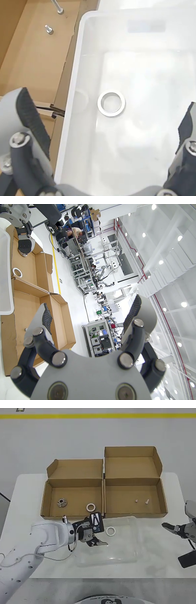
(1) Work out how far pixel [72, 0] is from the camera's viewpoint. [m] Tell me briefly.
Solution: About 0.381 m from the camera.
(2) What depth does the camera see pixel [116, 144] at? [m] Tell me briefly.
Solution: That's 0.269 m.
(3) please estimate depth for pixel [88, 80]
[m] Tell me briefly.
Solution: I'd say 0.315 m.
